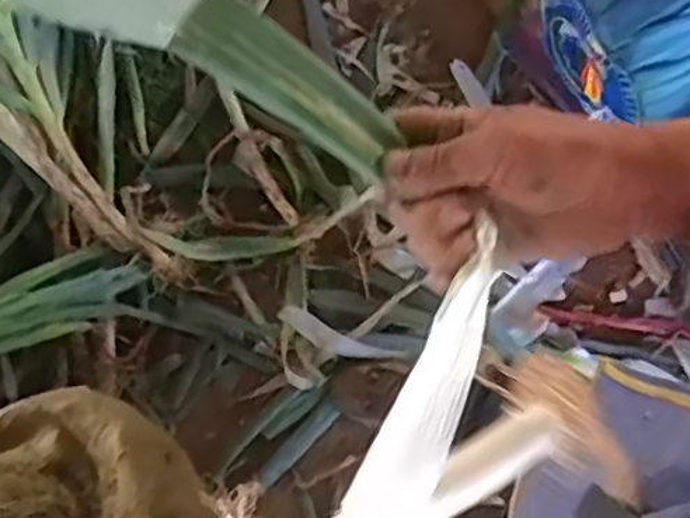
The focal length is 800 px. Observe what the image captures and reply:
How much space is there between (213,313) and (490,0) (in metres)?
0.744

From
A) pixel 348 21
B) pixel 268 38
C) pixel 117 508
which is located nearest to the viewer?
pixel 268 38

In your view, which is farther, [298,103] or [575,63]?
[575,63]

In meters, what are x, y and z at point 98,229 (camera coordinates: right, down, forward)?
(-0.356, -0.043, 1.161)

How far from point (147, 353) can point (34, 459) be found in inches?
11.23

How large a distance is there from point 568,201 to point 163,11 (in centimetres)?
20.7

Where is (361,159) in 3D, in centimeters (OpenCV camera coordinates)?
(0.8, -4.7, 38.2)

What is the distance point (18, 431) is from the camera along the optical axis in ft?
3.231

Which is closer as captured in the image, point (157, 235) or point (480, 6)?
point (157, 235)

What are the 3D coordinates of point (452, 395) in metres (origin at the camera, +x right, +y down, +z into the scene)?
(0.053, 0.067, 0.397)

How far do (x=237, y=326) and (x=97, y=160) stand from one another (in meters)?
0.345

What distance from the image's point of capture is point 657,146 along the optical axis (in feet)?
1.192

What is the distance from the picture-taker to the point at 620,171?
36.4cm

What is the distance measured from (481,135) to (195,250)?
0.911m

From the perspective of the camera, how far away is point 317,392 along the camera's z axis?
1.212 metres

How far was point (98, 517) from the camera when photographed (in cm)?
94.9

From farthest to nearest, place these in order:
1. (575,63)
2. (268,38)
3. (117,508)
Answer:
1. (575,63)
2. (117,508)
3. (268,38)

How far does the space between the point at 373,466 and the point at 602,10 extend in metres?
0.753

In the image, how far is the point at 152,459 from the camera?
946 mm

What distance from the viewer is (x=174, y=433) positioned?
3.878 feet

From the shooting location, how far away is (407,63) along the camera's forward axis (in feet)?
4.489

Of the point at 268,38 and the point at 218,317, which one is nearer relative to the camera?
the point at 268,38

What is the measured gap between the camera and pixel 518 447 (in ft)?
1.383
